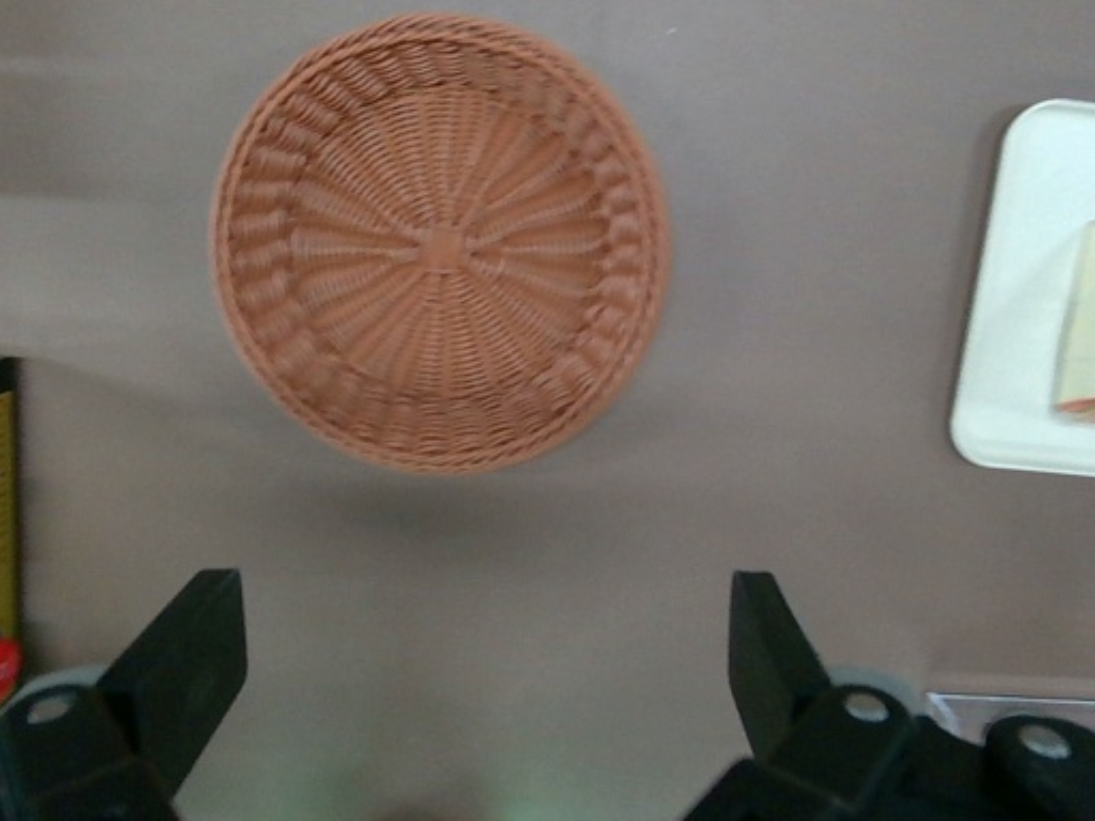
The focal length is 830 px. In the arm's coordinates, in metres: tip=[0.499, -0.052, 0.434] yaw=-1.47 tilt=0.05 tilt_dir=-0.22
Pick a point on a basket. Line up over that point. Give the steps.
Basket: pixel (443, 223)
Going straight down, the gripper lands at: (525, 322)
Error right in the image ~ -0.054 m
Error up in the image ~ 0.070 m
Image right, in the arm's axes = (cos(yaw), sin(yaw)) = (cos(-1.47), sin(-1.47)) = (0.101, -0.995)
Image up, in the arm's axes = (-sin(yaw), cos(yaw)) = (0.995, 0.101)
Move = error right * image right + error up * image up = -0.054 * (0.101, -0.995) + 0.070 * (0.995, 0.101) = (0.064, 0.061) m
Goal = tip + move = (0.499, -0.052) + (0.064, 0.061) = (0.563, 0.009) m
Length of the move = sqrt(0.064**2 + 0.061**2) = 0.088 m
Already lined up (within 0.02 m)? 0.088 >= 0.02, so no
